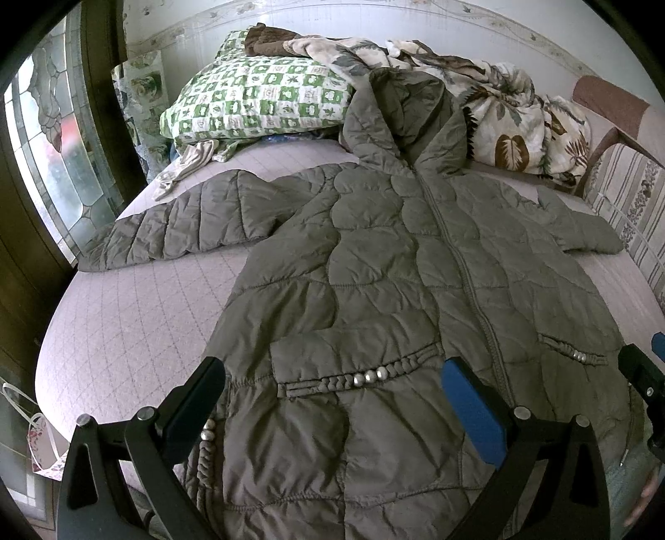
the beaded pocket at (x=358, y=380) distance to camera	0.186 metres
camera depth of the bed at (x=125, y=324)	0.249 metres
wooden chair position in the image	wooden chair not found
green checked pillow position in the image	(x=258, y=104)
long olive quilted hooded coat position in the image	(x=374, y=291)
